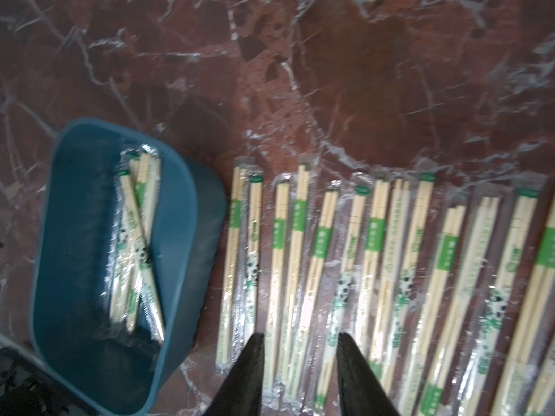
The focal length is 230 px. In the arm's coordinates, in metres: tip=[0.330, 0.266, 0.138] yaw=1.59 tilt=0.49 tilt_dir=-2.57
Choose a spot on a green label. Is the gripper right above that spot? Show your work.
Green label: pixel (554, 239)
Where the gripper would land: (337, 261)
Offset right in the image ≈ 0.159 m
Offset up in the image ≈ 0.028 m
Image right, in the arm's axes = (cos(yaw), sin(yaw)) = (cos(1.59), sin(1.59)) = (-0.019, 1.000)
Image up, in the arm's axes = (-sin(yaw), cos(yaw)) = (-1.000, -0.019)
Move = offset right × image right + offset up × image up = 0.159 × (-0.019, 1.000) + 0.028 × (-1.000, -0.019) = (-0.031, 0.158) m
Target = tip + move = (0.330, 0.266) + (-0.031, 0.158) = (0.299, 0.424) m
Distance to move = √((-0.031)² + 0.158²) = 0.161 m
Lined up (within 0.02 m)? 0.161 ≥ 0.02, so no
